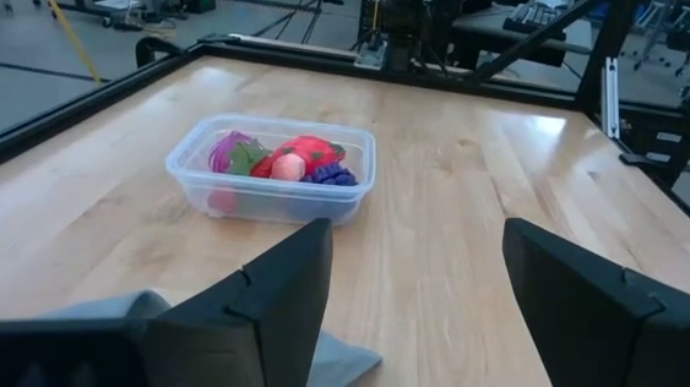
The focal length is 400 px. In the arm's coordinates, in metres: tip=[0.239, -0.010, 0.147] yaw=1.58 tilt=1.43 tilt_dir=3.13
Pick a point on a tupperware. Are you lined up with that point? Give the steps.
Tupperware: pixel (270, 199)
Going straight down, the gripper lands: below the image
Gap right in the image ≈ -0.091 m
Gap up in the image ≈ 0.189 m
Image right, in the arm's axes = (cos(yaw), sin(yaw)) = (cos(1.58), sin(1.58)) = (-0.009, 1.000)
Image up, in the arm's axes = (-sin(yaw), cos(yaw)) = (-1.000, -0.009)
Move = gap right × image right + gap up × image up = -0.091 × (-0.009, 1.000) + 0.189 × (-1.000, -0.009) = (-0.188, -0.093) m
Goal = tip + move = (0.239, -0.010) + (-0.188, -0.093) = (0.051, -0.103) m
Length of the move = √((-0.188)² + (-0.093)²) = 0.210 m
Lined up (within 0.02 m)? 0.210 ≥ 0.02, so no
